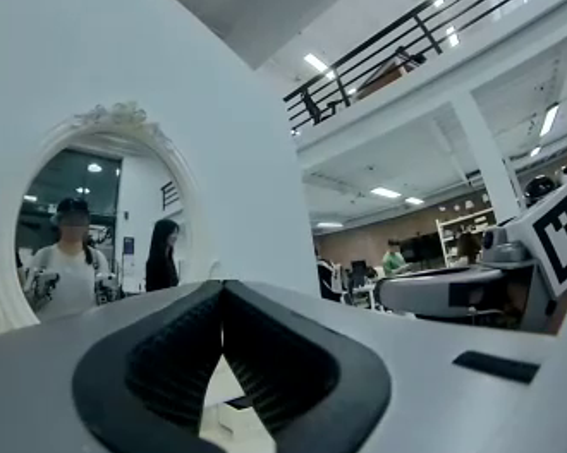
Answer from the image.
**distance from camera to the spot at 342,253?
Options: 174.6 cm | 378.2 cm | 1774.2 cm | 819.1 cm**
819.1 cm

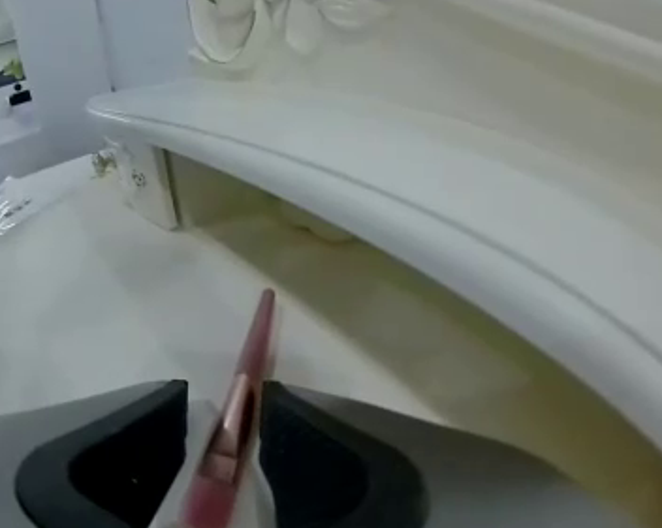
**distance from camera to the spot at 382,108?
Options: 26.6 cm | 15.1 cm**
15.1 cm

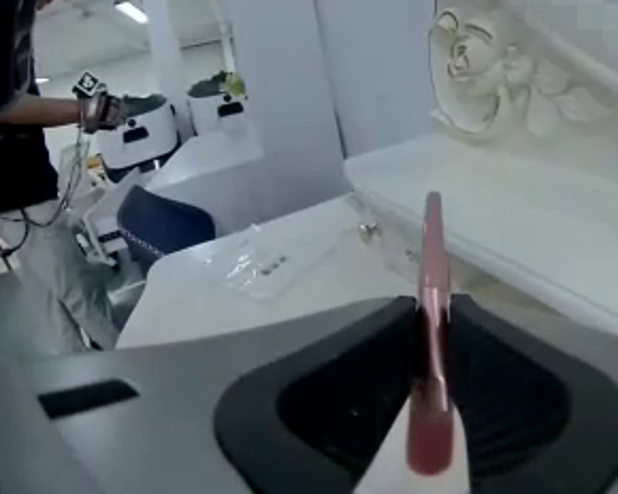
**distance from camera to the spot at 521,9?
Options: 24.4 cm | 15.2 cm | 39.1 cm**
15.2 cm

